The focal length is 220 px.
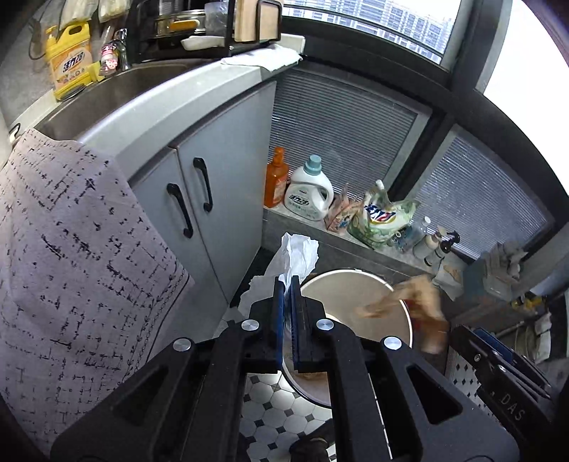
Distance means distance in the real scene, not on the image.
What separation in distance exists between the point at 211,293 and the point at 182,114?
20.56 inches

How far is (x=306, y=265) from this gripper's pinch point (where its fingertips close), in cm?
2.2

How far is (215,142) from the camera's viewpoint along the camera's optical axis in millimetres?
331

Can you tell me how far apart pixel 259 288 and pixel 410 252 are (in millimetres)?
869

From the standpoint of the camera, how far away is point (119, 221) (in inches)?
6.86

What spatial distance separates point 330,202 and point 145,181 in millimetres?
637

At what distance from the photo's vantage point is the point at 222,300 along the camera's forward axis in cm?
74.7

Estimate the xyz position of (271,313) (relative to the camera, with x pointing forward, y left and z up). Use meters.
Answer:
(0.084, 0.005, -0.035)

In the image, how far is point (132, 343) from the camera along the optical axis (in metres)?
0.228

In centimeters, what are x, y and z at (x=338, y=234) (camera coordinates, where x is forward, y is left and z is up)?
(81.7, -20.3, -2.5)

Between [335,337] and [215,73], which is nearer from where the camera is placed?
[335,337]

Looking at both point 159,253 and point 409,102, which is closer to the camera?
point 159,253

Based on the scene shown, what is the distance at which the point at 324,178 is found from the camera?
27.66 inches

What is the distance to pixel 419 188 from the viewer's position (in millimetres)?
665

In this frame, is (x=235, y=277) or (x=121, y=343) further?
(x=235, y=277)

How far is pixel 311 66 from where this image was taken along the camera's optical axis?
49.7 cm

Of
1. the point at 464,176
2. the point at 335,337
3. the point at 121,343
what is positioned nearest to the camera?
the point at 335,337

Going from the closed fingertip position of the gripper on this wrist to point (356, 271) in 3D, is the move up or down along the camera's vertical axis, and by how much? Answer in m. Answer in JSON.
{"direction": "down", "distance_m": 0.042}

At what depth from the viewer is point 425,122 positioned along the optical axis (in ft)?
1.593

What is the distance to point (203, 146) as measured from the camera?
30.2 centimetres

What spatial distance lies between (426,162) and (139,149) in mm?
723

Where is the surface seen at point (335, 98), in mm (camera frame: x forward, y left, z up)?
(559, -152, 383)

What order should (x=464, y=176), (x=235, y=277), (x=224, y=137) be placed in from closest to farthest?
(x=224, y=137)
(x=464, y=176)
(x=235, y=277)

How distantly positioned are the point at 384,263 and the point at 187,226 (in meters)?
0.784

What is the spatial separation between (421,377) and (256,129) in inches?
19.92

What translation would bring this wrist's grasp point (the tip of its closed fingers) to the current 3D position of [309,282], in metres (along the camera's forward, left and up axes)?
(0.215, -0.041, -0.054)

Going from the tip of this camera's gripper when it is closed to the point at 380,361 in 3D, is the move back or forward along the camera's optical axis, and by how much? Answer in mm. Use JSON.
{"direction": "back", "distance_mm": 73}
